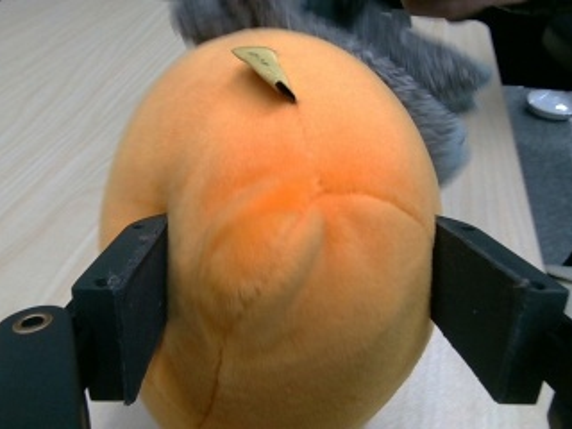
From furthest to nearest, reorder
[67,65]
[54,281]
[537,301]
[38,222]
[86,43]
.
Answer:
[86,43], [67,65], [38,222], [54,281], [537,301]

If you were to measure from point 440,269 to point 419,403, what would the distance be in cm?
8.9

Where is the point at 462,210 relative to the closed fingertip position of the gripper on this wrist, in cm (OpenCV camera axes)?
(9.4, -1.0, 10.6)

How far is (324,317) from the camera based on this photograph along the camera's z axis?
7.0cm

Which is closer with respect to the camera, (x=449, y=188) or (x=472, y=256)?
(x=472, y=256)

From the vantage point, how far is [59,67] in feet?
1.147

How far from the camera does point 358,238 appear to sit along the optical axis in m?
0.072

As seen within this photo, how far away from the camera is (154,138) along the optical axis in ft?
0.288

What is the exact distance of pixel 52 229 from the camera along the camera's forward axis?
20.9 centimetres

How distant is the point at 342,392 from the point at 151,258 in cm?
4.4

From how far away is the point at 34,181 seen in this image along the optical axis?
23.7cm

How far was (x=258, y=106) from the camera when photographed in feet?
0.261

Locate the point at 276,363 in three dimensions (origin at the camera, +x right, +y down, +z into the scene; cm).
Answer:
(-0.2, 2.7, 7.1)

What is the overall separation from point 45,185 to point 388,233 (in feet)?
0.775

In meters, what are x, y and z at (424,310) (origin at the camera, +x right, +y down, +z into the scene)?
(0.030, 0.021, 0.086)

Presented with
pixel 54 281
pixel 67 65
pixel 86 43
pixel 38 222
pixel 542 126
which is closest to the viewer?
pixel 54 281

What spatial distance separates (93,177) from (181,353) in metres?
0.199

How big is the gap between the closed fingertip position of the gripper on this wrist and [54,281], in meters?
0.140

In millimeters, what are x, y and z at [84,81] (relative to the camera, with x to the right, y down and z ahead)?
(-176, -117, 329)

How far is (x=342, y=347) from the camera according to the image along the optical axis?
72 millimetres

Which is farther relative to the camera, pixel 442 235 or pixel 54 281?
pixel 54 281

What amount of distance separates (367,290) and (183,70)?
0.066 m

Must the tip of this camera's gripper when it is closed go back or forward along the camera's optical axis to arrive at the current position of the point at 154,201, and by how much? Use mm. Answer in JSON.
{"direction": "back", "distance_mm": 28}

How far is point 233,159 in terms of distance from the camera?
0.075m

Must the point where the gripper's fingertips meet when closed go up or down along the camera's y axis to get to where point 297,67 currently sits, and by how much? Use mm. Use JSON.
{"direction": "up", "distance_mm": 39}

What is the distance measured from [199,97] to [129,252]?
3.8 centimetres

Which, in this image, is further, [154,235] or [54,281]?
[54,281]
